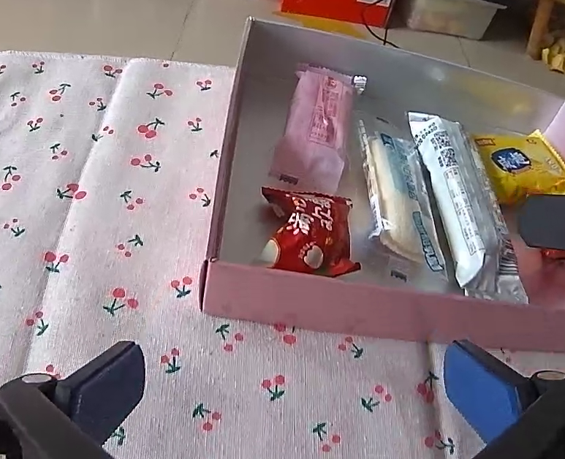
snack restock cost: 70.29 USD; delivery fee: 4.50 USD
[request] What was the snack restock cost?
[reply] 70.29 USD
[request] What's the camera depth reading for the cherry-print cloth @ (6, 200) in millimeters? A rough figure will do. Write numbers in words.
[reply] Two hundred seventy-one millimetres.
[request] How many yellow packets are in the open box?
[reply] There is one yellow packet in the box.
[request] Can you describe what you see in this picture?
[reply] I see an open pink box holding several wrapped snacks, resting on a white cloth printed with red cherries, with my gripper's fingers at the bottom edge.
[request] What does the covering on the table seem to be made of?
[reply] It seems to be made of woven fabric.
